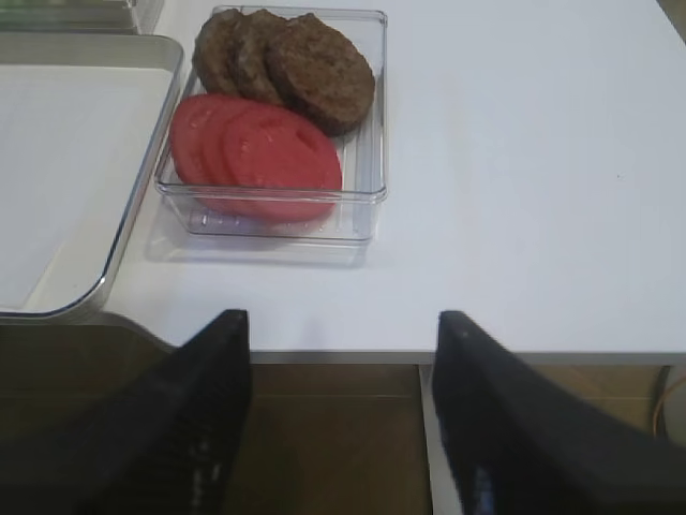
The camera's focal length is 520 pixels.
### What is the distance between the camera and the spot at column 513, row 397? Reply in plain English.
Around 8.0 centimeters.

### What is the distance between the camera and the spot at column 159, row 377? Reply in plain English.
Around 8.6 centimeters.

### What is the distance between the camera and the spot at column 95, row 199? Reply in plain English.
Around 34.2 centimeters.

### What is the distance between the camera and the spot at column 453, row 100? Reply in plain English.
Around 41.6 centimeters.

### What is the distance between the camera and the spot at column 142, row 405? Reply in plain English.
Around 7.6 centimeters.

